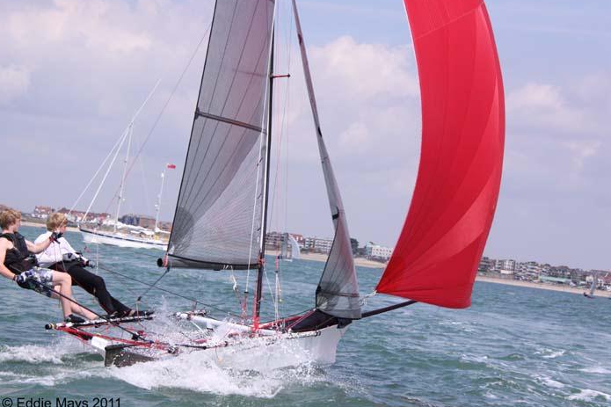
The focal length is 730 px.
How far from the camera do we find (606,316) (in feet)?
148

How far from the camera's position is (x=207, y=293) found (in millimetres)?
23623

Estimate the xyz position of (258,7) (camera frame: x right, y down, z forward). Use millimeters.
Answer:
(-673, -2779, 10339)

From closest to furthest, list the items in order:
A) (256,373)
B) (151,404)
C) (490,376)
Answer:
(151,404)
(256,373)
(490,376)

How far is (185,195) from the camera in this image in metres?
10.4

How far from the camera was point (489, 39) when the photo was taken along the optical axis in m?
10.1

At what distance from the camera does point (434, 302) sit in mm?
10266

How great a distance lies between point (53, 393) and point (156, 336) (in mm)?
1816

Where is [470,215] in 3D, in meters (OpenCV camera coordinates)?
(2.31, 0.17, 10.15)

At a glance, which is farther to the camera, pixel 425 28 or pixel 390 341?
pixel 390 341

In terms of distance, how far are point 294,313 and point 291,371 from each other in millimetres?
9754

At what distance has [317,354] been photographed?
10.4 m

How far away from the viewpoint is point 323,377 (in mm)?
10751

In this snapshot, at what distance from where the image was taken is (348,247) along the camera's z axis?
10518 mm

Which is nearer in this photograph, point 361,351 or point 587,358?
point 361,351

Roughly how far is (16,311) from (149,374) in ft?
20.3

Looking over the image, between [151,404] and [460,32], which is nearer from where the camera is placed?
[151,404]

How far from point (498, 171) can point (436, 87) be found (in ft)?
4.75

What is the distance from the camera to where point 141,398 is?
27.4ft

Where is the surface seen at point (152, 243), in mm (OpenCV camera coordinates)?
(-12392, 3278, 59005)

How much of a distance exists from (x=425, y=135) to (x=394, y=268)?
6.36 ft

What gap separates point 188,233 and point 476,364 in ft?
23.6

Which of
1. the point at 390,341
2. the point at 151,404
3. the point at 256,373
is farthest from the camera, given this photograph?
the point at 390,341
